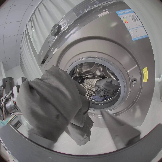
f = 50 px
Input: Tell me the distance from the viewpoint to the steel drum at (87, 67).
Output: Estimated at 51.8 cm.
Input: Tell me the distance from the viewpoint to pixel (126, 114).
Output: Estimated at 22.0 cm.
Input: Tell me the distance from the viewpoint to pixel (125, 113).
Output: Estimated at 22.0 cm.
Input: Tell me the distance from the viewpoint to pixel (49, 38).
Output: Estimated at 21.9 cm.
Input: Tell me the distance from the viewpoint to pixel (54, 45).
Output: Estimated at 21.6 cm.
